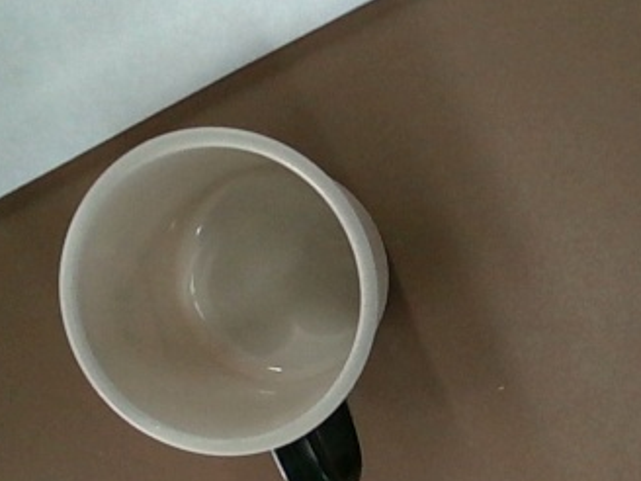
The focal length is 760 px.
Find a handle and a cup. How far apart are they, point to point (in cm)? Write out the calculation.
Handle: at (321, 464), depth ≈ 24.4 cm
Cup: at (225, 272), depth ≈ 30.4 cm
Offset in the image plane ≈ 8.0 cm
Depth offset = 30.4 − 24.4 = 6.0 cm
Straight-line distance = √(offset in the image plane² + depth offset²) = √(8.0² + 6.0²) = 10.0 cm
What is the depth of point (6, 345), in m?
0.317
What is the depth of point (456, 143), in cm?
28.8
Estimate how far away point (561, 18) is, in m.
0.278
